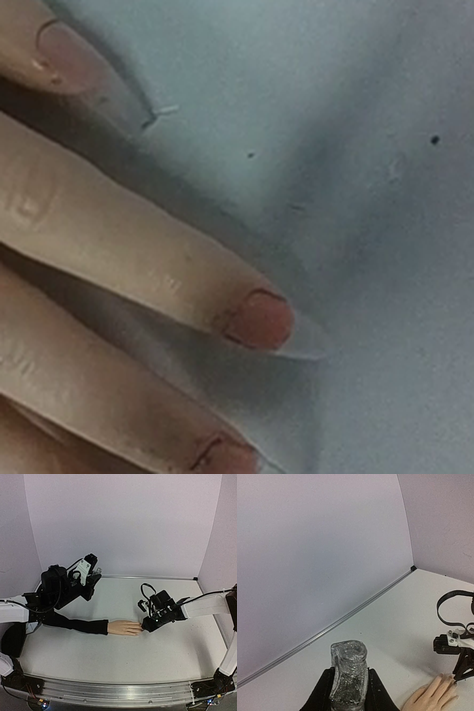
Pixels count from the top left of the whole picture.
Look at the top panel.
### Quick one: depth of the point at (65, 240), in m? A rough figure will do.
Estimated at 0.11 meters.

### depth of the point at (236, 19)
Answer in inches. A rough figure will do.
5 inches, roughly.

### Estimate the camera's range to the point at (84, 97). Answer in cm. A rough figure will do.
Its depth is about 12 centimeters.

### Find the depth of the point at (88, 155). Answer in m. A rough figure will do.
It's about 0.13 meters away.

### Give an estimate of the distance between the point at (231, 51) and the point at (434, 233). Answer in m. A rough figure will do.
Estimated: 0.05 meters.

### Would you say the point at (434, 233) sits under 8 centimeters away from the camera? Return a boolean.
false

